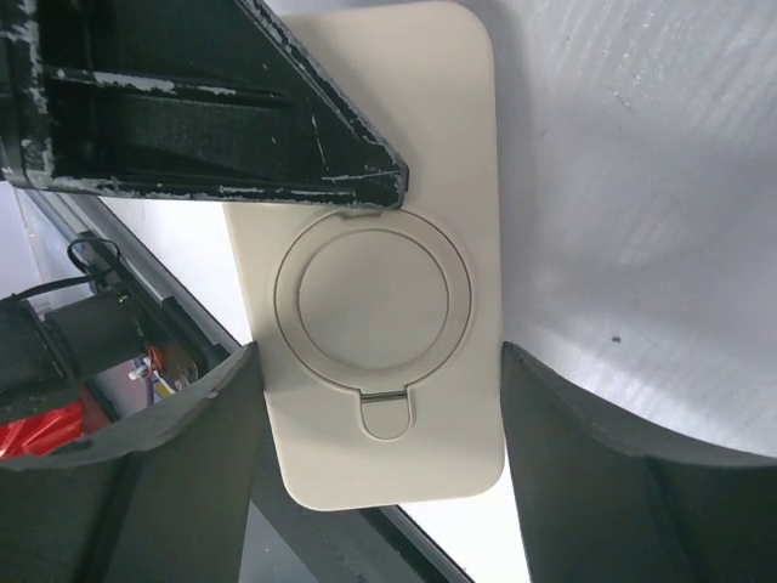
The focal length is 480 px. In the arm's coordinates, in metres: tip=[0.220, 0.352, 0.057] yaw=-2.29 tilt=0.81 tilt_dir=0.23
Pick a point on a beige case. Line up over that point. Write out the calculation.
Beige case: pixel (373, 309)
Where the gripper would land: (385, 353)
Gap right in the image ~ 0.002 m
Gap up in the image ~ 0.020 m
Image right, in the arm's axes = (cos(yaw), sin(yaw)) = (cos(-2.29), sin(-2.29)) = (-0.659, -0.752)
Image up, in the arm's axes = (-sin(yaw), cos(yaw)) = (0.752, -0.659)
Move = gap right * image right + gap up * image up = 0.002 * (-0.659, -0.752) + 0.020 * (0.752, -0.659) = (0.014, -0.015) m
Target = tip + move = (0.220, 0.352) + (0.014, -0.015) = (0.234, 0.337) m
Length of the move = sqrt(0.014**2 + (-0.015)**2) = 0.021 m
Already lined up (within 0.02 m)? 0.021 >= 0.02, so no
